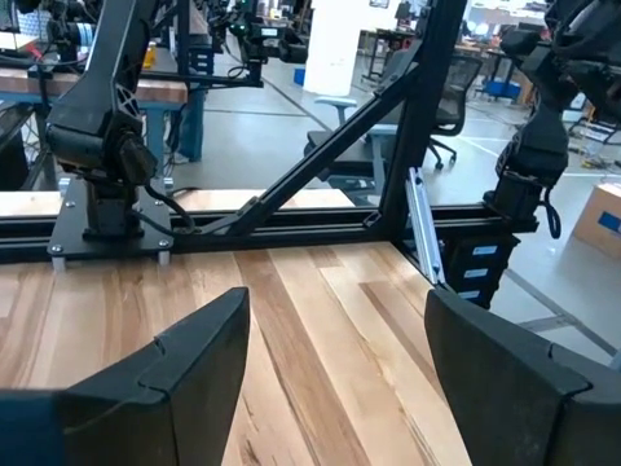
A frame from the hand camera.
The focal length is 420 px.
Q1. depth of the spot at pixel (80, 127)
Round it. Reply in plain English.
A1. In camera coordinates, the spot at pixel (80, 127) has a depth of 40 cm.

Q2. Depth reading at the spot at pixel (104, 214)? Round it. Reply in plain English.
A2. Measured from the camera, the spot at pixel (104, 214) is 45 cm away.

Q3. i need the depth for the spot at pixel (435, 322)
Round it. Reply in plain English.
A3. The spot at pixel (435, 322) appears at a camera distance of 10 cm.

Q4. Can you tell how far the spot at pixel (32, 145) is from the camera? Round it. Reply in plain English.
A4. The distance from the camera to the spot at pixel (32, 145) is 212 cm.

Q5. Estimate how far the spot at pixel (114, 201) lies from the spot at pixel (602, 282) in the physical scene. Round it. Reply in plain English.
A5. Straight-line distance, the spot at pixel (602, 282) to the spot at pixel (114, 201): 268 cm.

